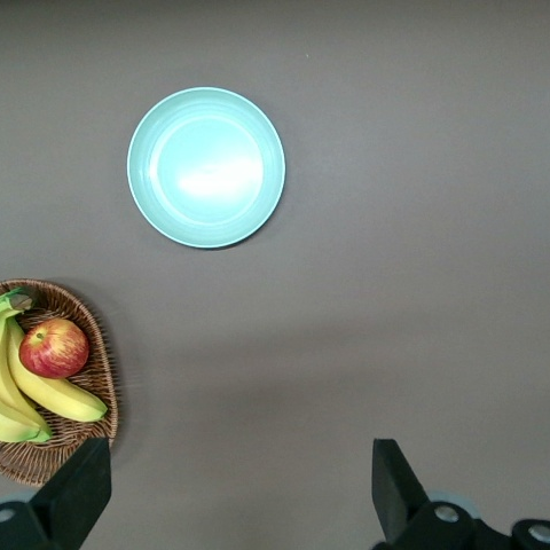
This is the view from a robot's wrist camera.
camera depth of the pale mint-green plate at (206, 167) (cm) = 57
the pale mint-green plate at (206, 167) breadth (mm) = 199
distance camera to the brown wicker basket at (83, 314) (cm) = 57
